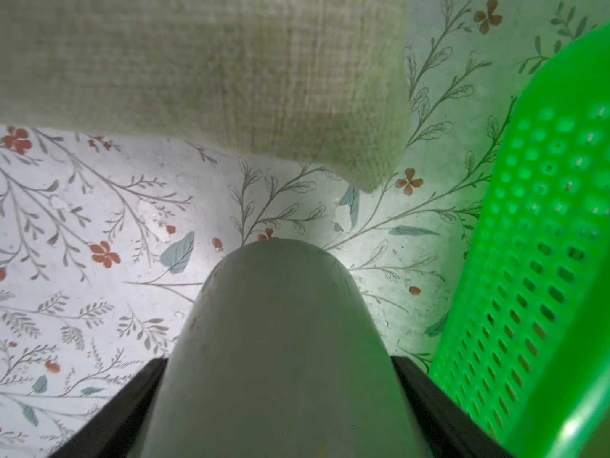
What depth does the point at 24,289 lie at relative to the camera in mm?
166

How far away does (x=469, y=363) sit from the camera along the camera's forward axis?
0.14 meters

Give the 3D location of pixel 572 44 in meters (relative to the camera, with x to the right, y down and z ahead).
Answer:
(0.107, -0.069, 0.110)

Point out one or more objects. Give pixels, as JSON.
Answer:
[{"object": "grey-green tea canister", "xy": [274, 337]}]

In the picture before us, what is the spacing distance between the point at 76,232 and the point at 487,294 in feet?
0.76

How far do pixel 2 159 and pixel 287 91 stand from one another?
189 mm

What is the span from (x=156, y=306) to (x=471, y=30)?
0.755 ft

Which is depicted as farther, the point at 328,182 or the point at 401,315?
the point at 401,315

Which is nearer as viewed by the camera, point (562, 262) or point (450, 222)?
point (562, 262)

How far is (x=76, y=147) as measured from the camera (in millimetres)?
135

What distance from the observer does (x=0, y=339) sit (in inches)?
7.14

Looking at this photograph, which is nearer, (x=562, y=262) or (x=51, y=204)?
(x=562, y=262)

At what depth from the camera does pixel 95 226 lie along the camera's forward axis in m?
0.15

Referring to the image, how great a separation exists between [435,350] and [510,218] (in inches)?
4.26

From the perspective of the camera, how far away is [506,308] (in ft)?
0.37

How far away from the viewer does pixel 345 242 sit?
158mm

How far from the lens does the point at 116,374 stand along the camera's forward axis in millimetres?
193

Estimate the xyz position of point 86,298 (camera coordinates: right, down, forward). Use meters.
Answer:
(-0.152, 0.045, 0.169)
